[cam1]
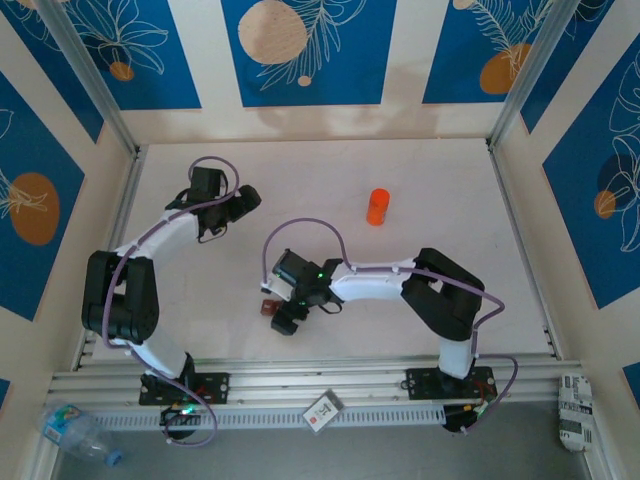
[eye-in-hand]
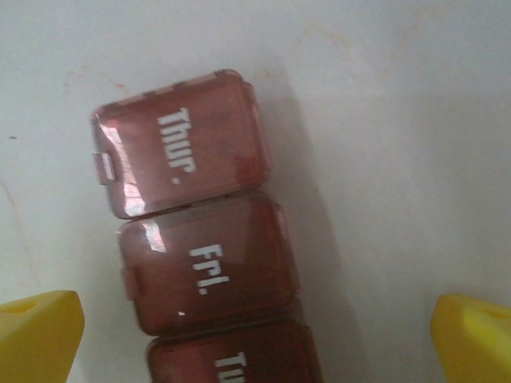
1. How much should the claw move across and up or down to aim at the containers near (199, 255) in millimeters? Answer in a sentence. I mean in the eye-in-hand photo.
The planar move that aligns the end effector with the containers near (199, 255) is 13 millimeters to the left and 20 millimeters up.
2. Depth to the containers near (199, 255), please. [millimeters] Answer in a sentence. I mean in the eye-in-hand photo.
Measured from the camera, the containers near (199, 255) is 83 millimeters away.
